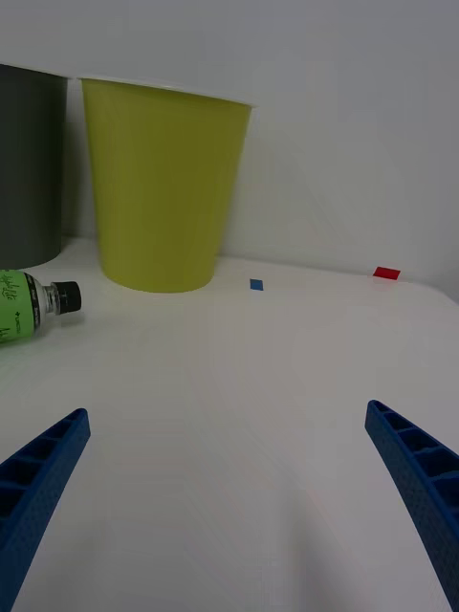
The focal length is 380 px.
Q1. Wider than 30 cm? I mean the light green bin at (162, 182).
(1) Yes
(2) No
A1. (2)

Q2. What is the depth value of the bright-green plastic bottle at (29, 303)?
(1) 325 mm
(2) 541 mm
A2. (1)

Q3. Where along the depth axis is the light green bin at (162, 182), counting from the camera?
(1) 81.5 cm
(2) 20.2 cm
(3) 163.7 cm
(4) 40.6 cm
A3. (4)

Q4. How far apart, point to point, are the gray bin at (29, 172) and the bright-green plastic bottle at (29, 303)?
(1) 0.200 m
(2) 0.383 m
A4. (1)

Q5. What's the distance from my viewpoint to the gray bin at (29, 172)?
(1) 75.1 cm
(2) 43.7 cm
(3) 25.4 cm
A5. (2)

